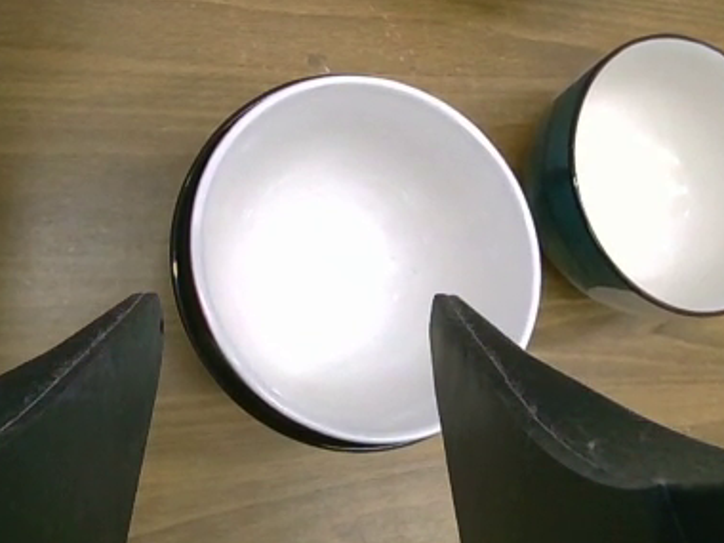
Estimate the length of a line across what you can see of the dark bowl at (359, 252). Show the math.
Real size ≈ 12.0 cm
Edge pixels: (222, 385), (478, 129)
Size in the image = √((478 - 222)² + (385 - 129)²) = 362 px
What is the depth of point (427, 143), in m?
0.263
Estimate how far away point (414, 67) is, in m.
0.337
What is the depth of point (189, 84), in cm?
30.6
